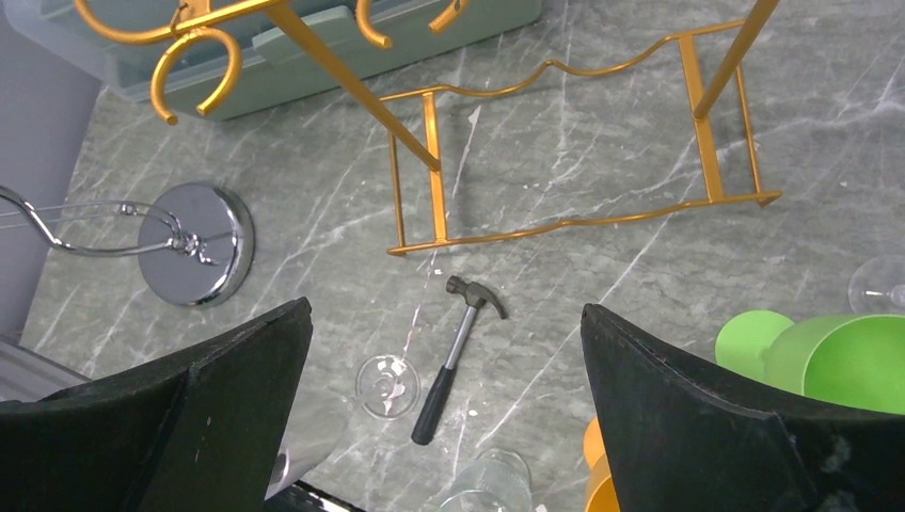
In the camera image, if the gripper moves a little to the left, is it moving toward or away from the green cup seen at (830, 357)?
away from

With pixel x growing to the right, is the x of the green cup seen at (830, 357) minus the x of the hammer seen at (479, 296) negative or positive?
positive

